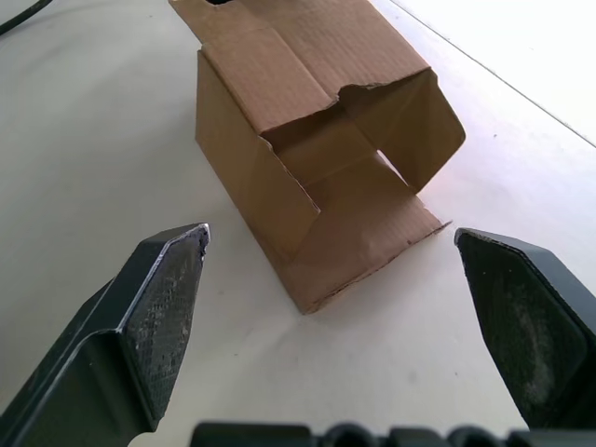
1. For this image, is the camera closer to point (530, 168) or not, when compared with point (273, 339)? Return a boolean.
false
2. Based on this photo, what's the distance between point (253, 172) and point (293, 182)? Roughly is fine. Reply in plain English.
They're about 3cm apart.
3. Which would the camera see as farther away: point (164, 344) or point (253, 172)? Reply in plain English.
Point (253, 172), I'd say.
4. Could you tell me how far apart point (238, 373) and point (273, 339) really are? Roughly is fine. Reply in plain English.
2cm or so.
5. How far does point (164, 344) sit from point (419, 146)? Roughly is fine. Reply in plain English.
Around 17cm, point to point.
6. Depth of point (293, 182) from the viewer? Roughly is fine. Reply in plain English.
Close to 14cm.
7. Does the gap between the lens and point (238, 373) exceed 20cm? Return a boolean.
false
